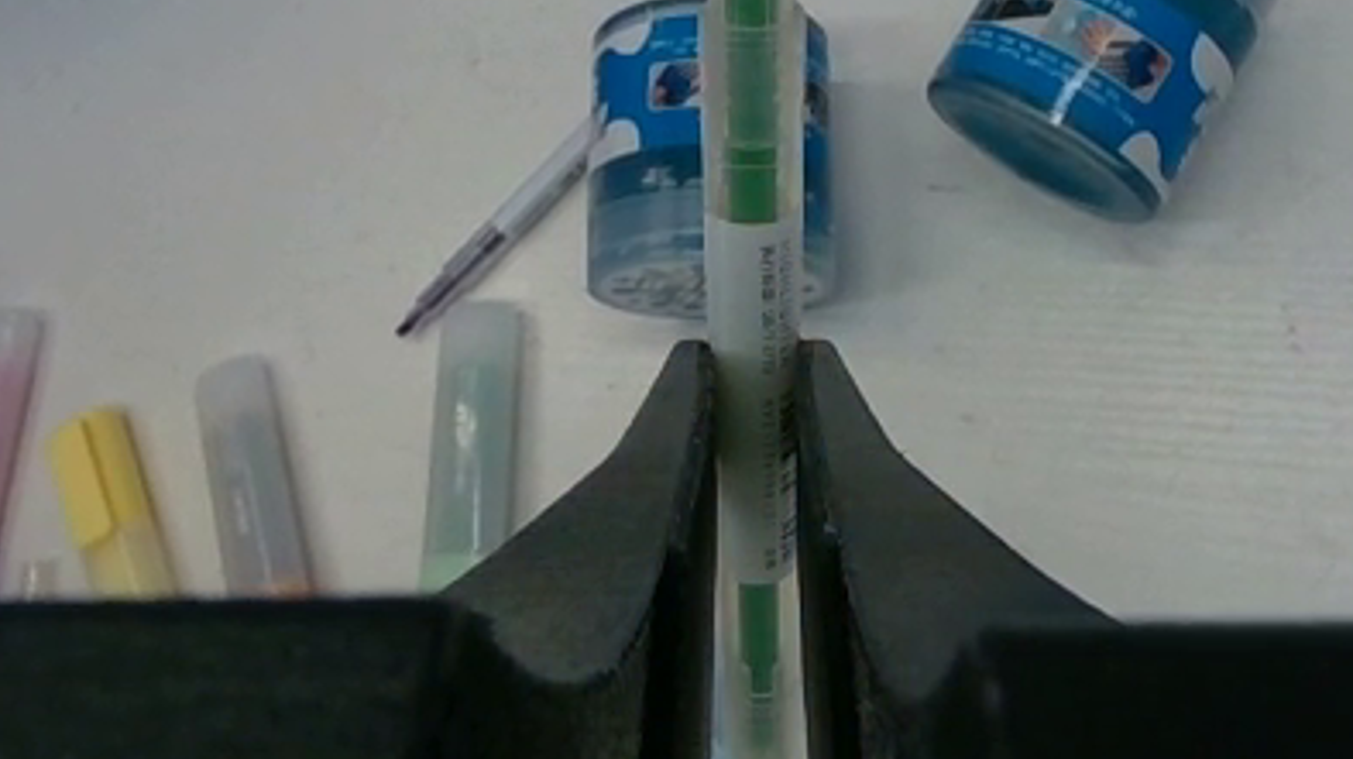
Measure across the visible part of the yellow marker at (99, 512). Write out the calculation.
True size ≈ 2.4 cm
Opposite edges: (71, 521), (150, 498)
Size in the image = √((150 - 71)² + (521 - 498)²) = 82 px
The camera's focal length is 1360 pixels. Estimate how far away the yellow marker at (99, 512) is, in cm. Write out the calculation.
Depth = focal length × true size / size in the image = 1360 × 2.4 / 82 = 39.8 cm
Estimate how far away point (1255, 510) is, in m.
0.324
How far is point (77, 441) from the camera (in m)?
0.417
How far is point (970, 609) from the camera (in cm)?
7.8
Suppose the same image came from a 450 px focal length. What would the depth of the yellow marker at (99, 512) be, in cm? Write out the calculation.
Depth = focal length × true size / size in the image = 450 × 2.4 / 82 = 13.2 cm
